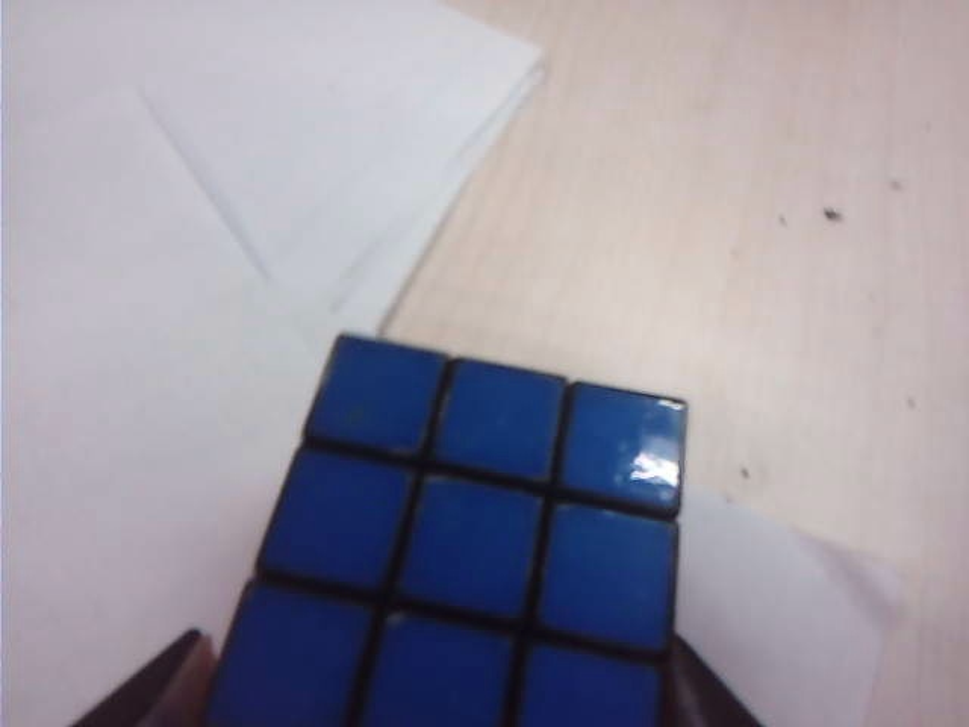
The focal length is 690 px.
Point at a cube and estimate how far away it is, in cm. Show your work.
Location: (473, 541)
Edges: (459, 606), (486, 485)
Apparent size = √((486 - 459)² + (606 - 485)²) = 124 px
Actual size ≈ 1.6 cm
Distance from the camera = focal length · actual size / apparent size = 690 · 1.6 / 124 = 8.9 cm
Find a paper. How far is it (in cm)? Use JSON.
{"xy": [785, 612], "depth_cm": 14.8}
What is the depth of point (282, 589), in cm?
9.1
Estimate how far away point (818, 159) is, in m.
0.204
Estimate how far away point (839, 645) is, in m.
0.145
